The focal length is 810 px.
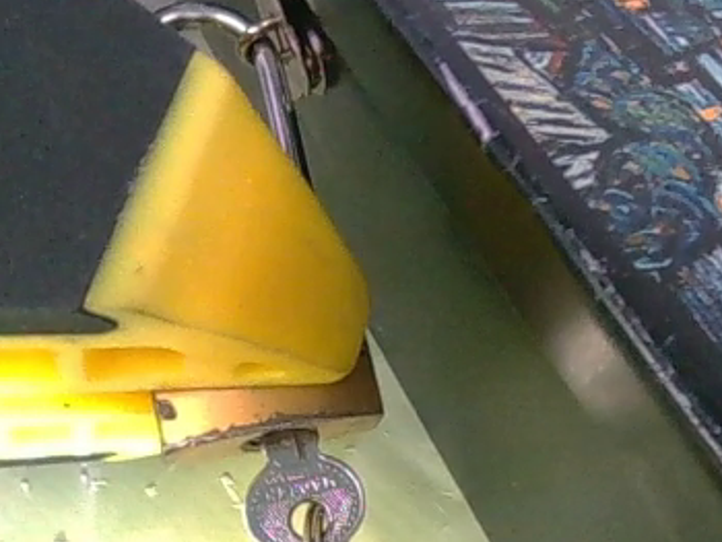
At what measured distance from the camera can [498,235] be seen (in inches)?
3.61

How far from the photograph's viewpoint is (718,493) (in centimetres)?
6.8

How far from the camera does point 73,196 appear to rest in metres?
0.09

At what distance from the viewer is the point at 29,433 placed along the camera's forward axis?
4.42 inches

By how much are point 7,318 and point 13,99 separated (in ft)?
0.08

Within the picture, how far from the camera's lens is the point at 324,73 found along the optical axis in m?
0.13

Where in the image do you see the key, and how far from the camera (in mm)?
(302, 495), 107 mm

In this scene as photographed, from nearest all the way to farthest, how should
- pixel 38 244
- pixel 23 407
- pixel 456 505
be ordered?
pixel 38 244
pixel 23 407
pixel 456 505

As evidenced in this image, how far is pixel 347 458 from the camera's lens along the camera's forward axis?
0.15 m

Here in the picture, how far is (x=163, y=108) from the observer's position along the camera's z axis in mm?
93

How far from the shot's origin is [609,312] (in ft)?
0.25

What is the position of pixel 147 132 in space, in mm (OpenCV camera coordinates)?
(-23, -15, 91)

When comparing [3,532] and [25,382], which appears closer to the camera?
[25,382]

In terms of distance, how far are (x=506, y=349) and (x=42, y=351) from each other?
0.06m

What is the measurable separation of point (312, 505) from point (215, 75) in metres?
0.06

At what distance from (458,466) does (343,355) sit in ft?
0.16

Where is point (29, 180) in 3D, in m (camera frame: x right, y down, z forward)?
(-0.033, -0.009, 0.086)

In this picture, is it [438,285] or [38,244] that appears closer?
[38,244]
